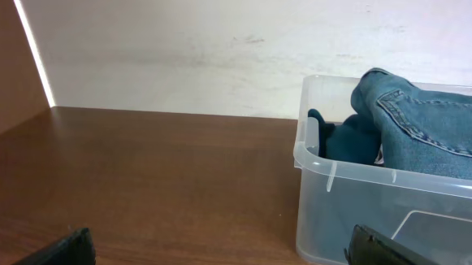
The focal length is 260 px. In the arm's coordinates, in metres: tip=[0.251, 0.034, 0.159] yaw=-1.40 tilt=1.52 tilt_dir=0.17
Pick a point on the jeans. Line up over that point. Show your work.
Jeans: pixel (428, 122)
Going straight down, the gripper lands: below the picture
Offset right in the picture ≈ 0.213 m
Offset up in the picture ≈ 0.182 m
Picture right, in the arm's axes = (cos(yaw), sin(yaw)) = (cos(-1.40), sin(-1.40)) = (0.170, -0.985)
Picture up, in the arm's axes = (-sin(yaw), cos(yaw)) = (0.985, 0.170)
Move = offset right · picture right + offset up · picture up = 0.213 · (0.170, -0.985) + 0.182 · (0.985, 0.170) = (0.215, -0.179) m
Target = tip + move = (0.251, 0.034) + (0.215, -0.179) = (0.466, -0.145) m
Distance to move = √(0.215² + (-0.179)²) = 0.280 m
Lined up to begin with (within 0.02 m)? 0.280 ≥ 0.02, so no
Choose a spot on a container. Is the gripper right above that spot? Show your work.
Container: pixel (421, 207)
Going straight down, the gripper lands: below the picture
Offset right in the picture ≈ 0.154 m
Offset up in the picture ≈ 0.087 m
Picture right, in the arm's axes = (cos(yaw), sin(yaw)) = (cos(-1.40), sin(-1.40)) = (0.170, -0.985)
Picture up, in the arm's axes = (-sin(yaw), cos(yaw)) = (0.985, 0.170)
Move = offset right · picture right + offset up · picture up = 0.154 · (0.170, -0.985) + 0.087 · (0.985, 0.170) = (0.112, -0.137) m
Target = tip + move = (0.251, 0.034) + (0.112, -0.137) = (0.363, -0.103) m
Distance to move = √(0.112² + (-0.137)²) = 0.177 m
Lined up (within 0.02 m)? 0.177 ≥ 0.02, so no
